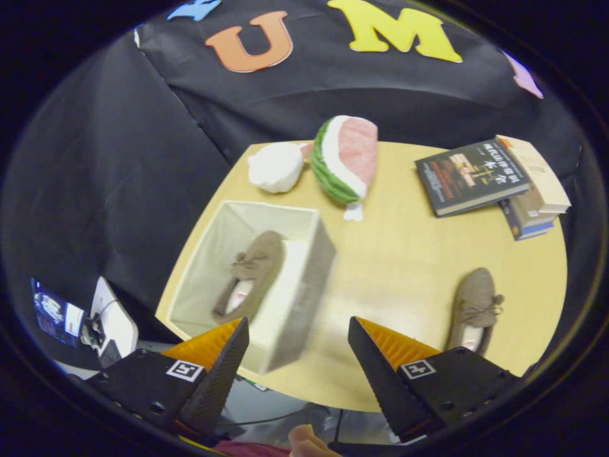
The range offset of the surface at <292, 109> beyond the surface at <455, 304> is 15 inches.
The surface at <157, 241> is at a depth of 34 inches.
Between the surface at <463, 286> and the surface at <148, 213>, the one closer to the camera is the surface at <463, 286>.
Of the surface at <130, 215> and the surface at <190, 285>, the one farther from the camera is the surface at <130, 215>.
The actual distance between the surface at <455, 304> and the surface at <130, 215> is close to 48 inches.
